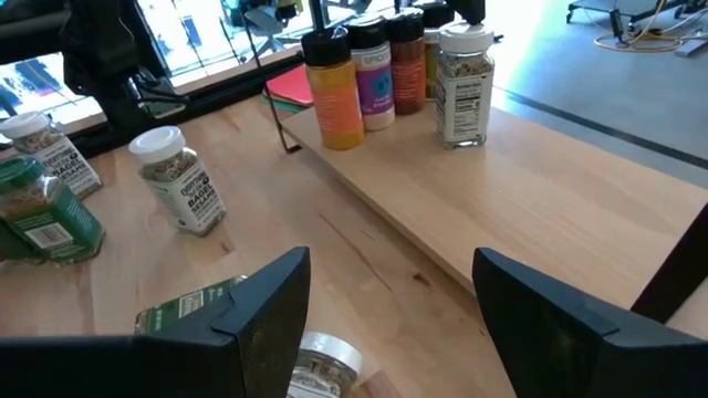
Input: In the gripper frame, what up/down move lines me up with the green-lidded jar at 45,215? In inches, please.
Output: You'd move 2.8 in down.
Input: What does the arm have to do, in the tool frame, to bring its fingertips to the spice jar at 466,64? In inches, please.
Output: In the end effector's own frame, reaching the spice jar at 466,64 takes a move of 3.1 in right, 2.3 in up and 9.2 in forward.
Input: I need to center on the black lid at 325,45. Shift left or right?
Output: Left for the black lid at 325,45.
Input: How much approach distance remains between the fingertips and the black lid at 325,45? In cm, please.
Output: Approx. 24.3 cm.
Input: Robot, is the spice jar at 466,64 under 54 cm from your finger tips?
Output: yes
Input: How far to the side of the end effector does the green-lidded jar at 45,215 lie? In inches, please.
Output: Something like 11.9 in left.
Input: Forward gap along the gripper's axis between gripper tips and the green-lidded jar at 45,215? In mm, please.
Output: Something like 205 mm.
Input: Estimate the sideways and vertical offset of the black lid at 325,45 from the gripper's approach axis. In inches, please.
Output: It's 1.6 in left and 2.9 in up in the gripper's frame.
